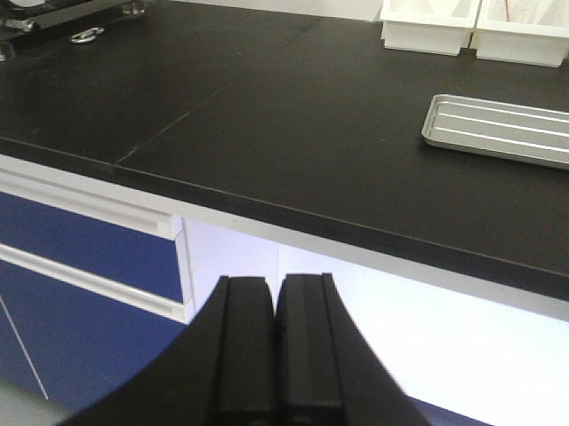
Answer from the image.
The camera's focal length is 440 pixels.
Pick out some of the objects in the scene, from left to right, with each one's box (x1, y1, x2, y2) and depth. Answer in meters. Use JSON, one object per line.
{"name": "blue drawer cabinet", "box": [0, 262, 185, 410], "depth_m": 0.747}
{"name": "blue drawer cabinet", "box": [0, 193, 184, 302], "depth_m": 0.561}
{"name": "small silver metal object", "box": [69, 28, 104, 44], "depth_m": 0.821}
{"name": "white plastic bin", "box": [380, 0, 479, 55], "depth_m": 0.733}
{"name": "silver metal tray", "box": [421, 94, 569, 170], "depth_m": 0.511}
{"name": "white plastic bin", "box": [471, 0, 569, 67], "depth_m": 0.687}

